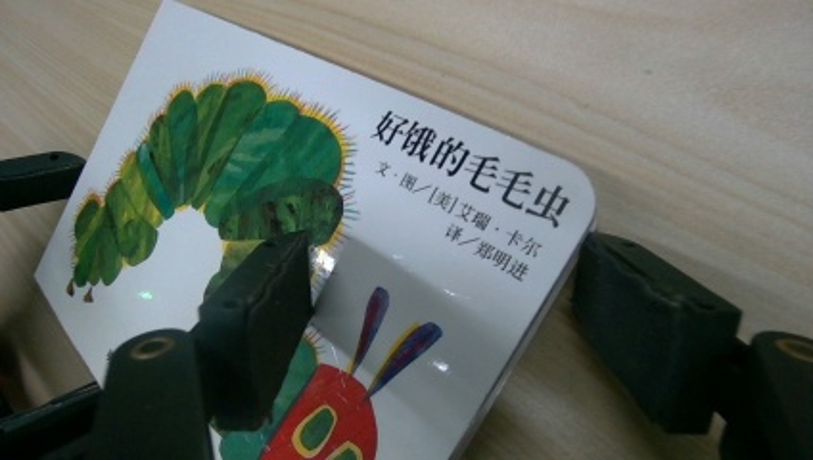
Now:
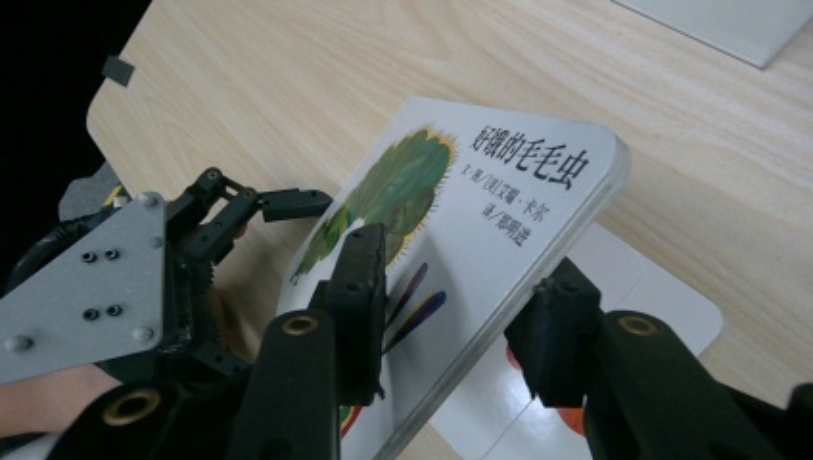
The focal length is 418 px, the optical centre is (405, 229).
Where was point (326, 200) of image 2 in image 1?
[77, 162]
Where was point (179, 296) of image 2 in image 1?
out of view
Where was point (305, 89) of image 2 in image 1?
[63, 38]
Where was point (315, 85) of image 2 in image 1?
[72, 30]
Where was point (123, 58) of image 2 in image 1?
out of view
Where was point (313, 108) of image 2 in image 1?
[72, 59]
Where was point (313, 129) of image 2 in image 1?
[73, 85]
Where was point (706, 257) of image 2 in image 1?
[549, 101]
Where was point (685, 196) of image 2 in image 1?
[506, 23]
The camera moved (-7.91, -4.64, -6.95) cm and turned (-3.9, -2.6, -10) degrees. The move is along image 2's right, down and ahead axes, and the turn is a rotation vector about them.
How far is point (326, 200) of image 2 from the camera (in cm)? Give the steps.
In image 1: (77, 162)
Lens distortion: small
Corrected for the turn = (77, 162) rotated by (3.9, 2.6, 10) degrees = (120, 81)
Disparity in x = 120 - 326 = -206 px
Pixels from centre = 120 - 405 = -285 px
Depth = (focal length × move right - pixels from centre × move ahead) / disparity = (418 × (-7.91) - (-285) × (-6.95)) / (-206) = (-3306.38 - 1980.75) / (-206) = -5287.13 / (-206) = 25.7 cm
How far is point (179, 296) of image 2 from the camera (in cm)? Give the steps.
In image 1: out of view, so can't triangulate
Depth ≈ 20.3 cm
